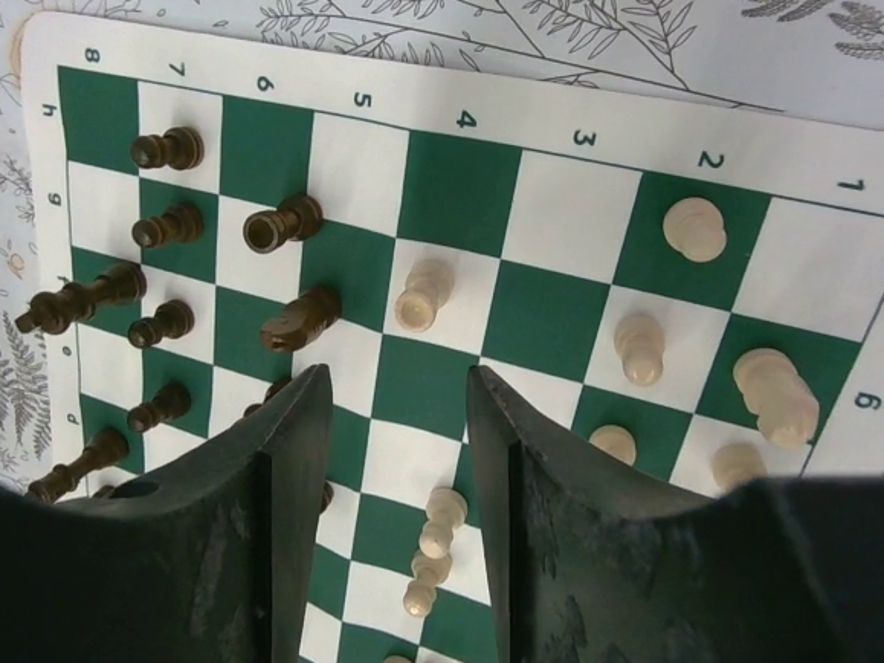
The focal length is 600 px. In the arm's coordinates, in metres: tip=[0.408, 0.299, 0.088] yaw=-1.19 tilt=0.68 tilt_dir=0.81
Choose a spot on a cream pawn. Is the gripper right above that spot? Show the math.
Cream pawn: at (425, 295)
Where the gripper would land: (460, 308)
Error right in the picture ≈ -0.004 m
Error up in the picture ≈ 0.011 m
Picture right, in the arm's axes = (cos(yaw), sin(yaw)) = (cos(-1.19), sin(-1.19)) = (0.372, -0.928)
Picture up, in the arm's axes = (-sin(yaw), cos(yaw)) = (0.928, 0.372)
Move = error right × picture right + error up × picture up = -0.004 × (0.372, -0.928) + 0.011 × (0.928, 0.372) = (0.009, 0.008) m
Goal = tip + move = (0.408, 0.299) + (0.009, 0.008) = (0.417, 0.307) m
Length of the move = √(0.009² + 0.008²) = 0.012 m
Lined up (within 0.02 m)? 0.012 < 0.02, so yes
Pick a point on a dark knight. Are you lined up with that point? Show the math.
Dark knight: at (301, 320)
Where the gripper would land: (460, 308)
Error right in the picture ≈ -0.049 m
Error up in the picture ≈ -0.001 m
Picture right, in the arm's axes = (cos(yaw), sin(yaw)) = (cos(-1.19), sin(-1.19)) = (0.372, -0.928)
Picture up, in the arm's axes = (-sin(yaw), cos(yaw)) = (0.928, 0.372)
Move = error right × picture right + error up × picture up = -0.049 × (0.372, -0.928) + (-0.001) × (0.928, 0.372) = (-0.019, 0.045) m
Goal = tip + move = (0.408, 0.299) + (-0.019, 0.045) = (0.389, 0.344) m
Length of the move = √((-0.019)² + 0.045²) = 0.049 m
Lined up (within 0.02 m)? 0.049 ≥ 0.02, so no
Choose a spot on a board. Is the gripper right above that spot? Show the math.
Board: at (464, 190)
Where the gripper would land: (460, 308)
Error right in the picture ≈ 0.002 m
Error up in the picture ≈ 0.042 m
Picture right, in the arm's axes = (cos(yaw), sin(yaw)) = (cos(-1.19), sin(-1.19)) = (0.372, -0.928)
Picture up, in the arm's axes = (-sin(yaw), cos(yaw)) = (0.928, 0.372)
Move = error right × picture right + error up × picture up = 0.002 × (0.372, -0.928) + 0.042 × (0.928, 0.372) = (0.040, 0.014) m
Goal = tip + move = (0.408, 0.299) + (0.040, 0.014) = (0.448, 0.313) m
Length of the move = √(0.040² + 0.014²) = 0.042 m
Lined up (within 0.02 m)? 0.042 ≥ 0.02, so no
